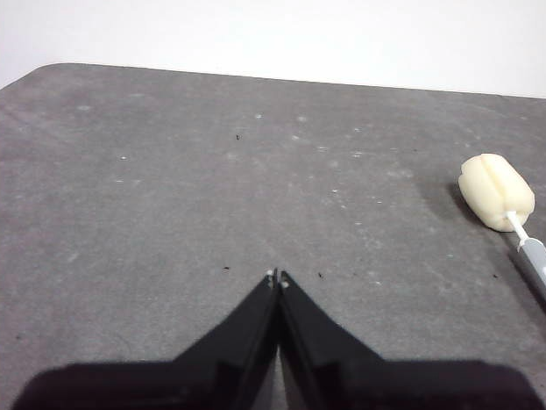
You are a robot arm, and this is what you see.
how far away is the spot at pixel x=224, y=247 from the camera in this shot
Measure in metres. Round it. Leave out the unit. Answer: 0.32
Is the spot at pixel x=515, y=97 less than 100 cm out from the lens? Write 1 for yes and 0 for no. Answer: 1
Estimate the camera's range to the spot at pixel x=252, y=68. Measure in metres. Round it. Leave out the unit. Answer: 0.71
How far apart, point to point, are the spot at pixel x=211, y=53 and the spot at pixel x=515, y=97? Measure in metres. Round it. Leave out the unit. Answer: 0.57
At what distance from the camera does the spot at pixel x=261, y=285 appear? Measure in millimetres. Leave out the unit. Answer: 119
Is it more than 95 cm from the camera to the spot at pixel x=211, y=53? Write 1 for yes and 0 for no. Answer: 0
